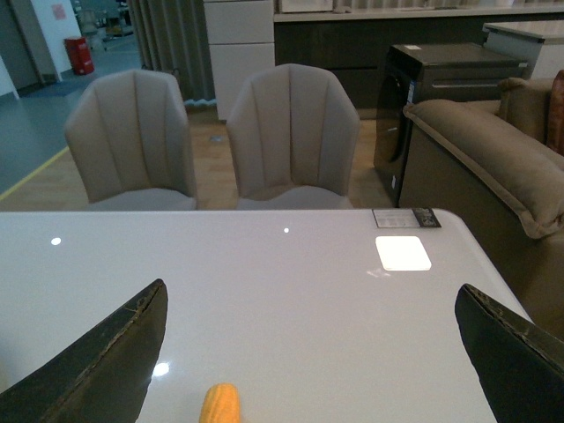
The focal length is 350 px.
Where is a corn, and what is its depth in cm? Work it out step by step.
Pixel: (222, 407)
Opposite edges: (204, 403), (239, 403)
Size in pixels = 239 - 204 = 35 px
True size ≈ 3.9 cm
Distance from the camera = focal length · true size / size in pixels = 350 · 3.9 / 35 = 39.0 cm
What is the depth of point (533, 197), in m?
0.99
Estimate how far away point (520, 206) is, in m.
1.02
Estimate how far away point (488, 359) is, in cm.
8.6
